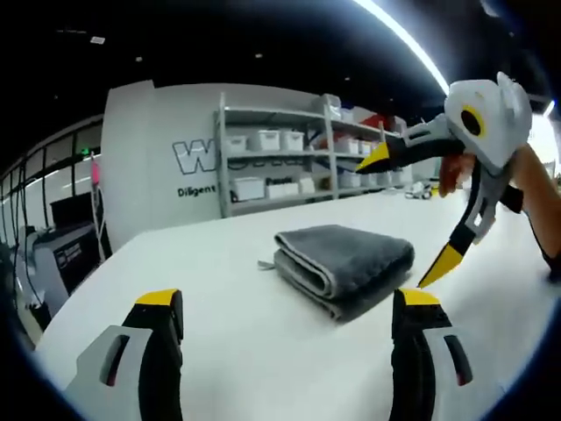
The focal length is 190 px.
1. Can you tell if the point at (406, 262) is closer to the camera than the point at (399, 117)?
Yes.
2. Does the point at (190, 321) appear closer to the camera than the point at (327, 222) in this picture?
Yes.
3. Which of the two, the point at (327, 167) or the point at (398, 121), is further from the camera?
point at (398, 121)
